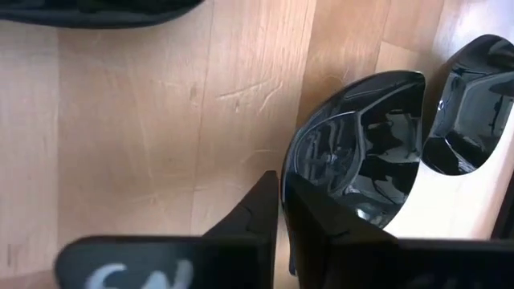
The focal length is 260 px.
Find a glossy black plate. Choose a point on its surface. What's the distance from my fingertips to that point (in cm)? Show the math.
Where the fingertips would meet: at (281, 188), depth ≈ 10.9 cm
Glossy black plate: at (477, 97), depth ≈ 16.4 cm
Ahead = object depth - fingertip depth = 16.4 - 10.9 = 5.5 cm
Right of the fingertips ≈ 13.0 cm
Down from the fingertips ≈ -4.8 cm
Total distance = √(ahead² + right² + down²) = √(5.5² + 13.0² + (-4.8)²) = 14.9 cm
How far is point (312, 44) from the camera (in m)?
0.120
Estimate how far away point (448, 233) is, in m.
0.228
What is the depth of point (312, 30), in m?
0.119
